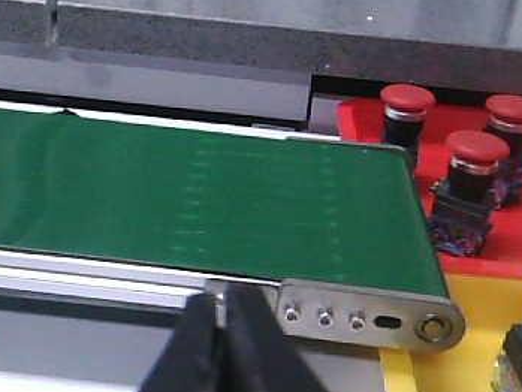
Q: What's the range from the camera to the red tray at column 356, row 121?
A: 63.2 cm
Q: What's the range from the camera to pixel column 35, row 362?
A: 36.9 cm
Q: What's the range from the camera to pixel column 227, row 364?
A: 9.2 cm
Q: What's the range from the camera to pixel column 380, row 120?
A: 63.7 cm
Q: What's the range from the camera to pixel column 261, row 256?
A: 34.6 cm
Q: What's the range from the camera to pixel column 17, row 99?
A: 65.1 cm
